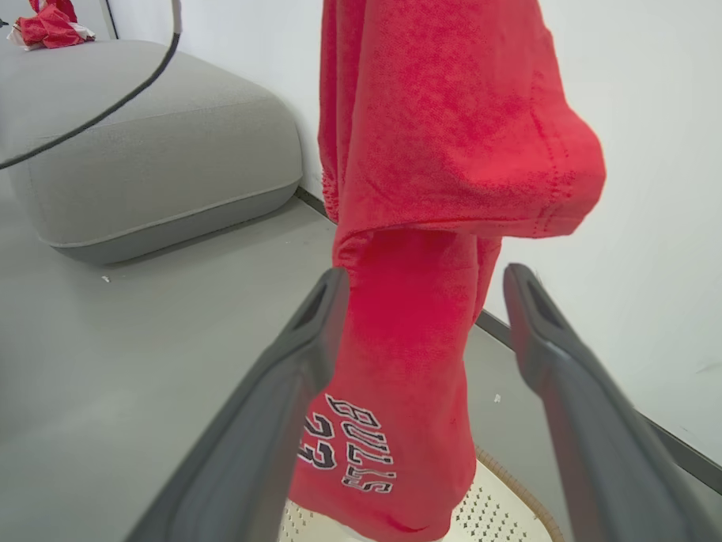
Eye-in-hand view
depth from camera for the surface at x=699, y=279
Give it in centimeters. 40.8
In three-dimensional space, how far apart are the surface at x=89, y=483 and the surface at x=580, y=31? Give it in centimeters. 77.9
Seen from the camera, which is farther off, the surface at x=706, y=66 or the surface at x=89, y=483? surface at x=89, y=483
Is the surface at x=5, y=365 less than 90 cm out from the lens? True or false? true
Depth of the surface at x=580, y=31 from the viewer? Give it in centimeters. 43.5
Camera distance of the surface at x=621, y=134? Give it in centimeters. 43.3
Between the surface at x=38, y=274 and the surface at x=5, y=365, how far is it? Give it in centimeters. 22.5
